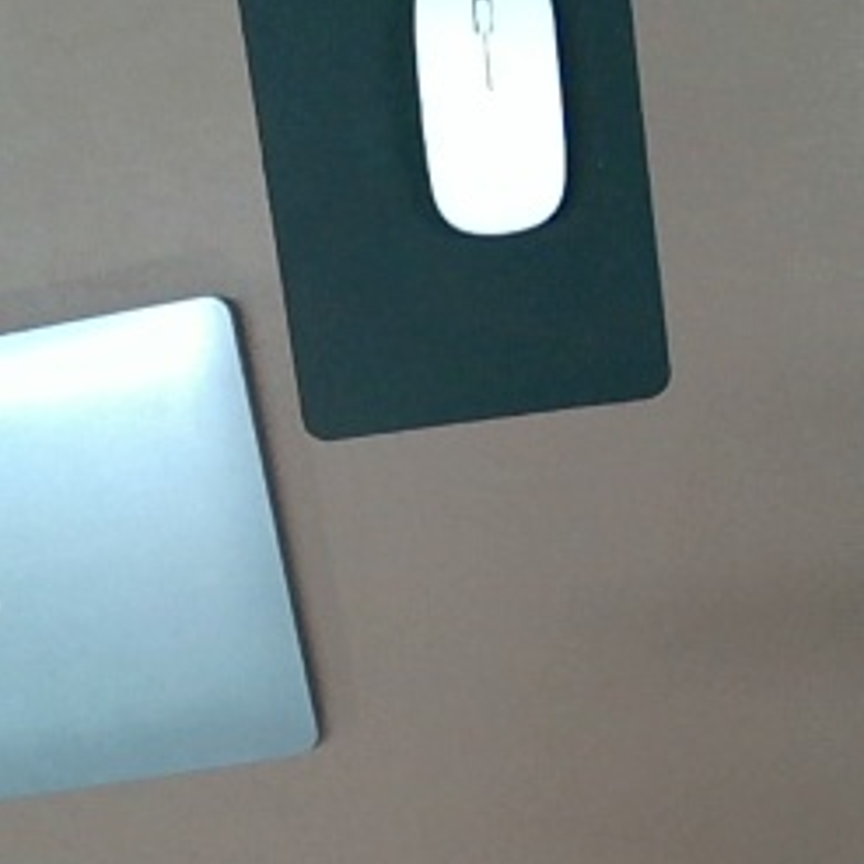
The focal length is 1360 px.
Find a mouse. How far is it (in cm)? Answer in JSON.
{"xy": [487, 43], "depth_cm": 55.4}
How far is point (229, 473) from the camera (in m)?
0.606
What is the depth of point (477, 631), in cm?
62.7
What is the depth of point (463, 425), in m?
0.607
